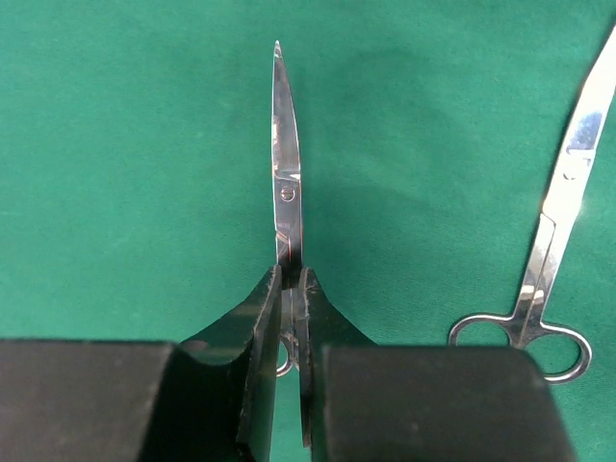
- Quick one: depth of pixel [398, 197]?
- 14.3 centimeters
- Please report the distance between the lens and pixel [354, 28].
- 12.5 centimeters
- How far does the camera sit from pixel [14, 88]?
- 17.3 centimeters
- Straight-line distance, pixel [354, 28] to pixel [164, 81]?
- 7.9 centimeters
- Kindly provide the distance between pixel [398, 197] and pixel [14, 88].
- 18.1 centimeters
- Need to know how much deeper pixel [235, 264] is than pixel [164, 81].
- 2.7 centimeters
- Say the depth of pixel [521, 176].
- 12.8 centimeters
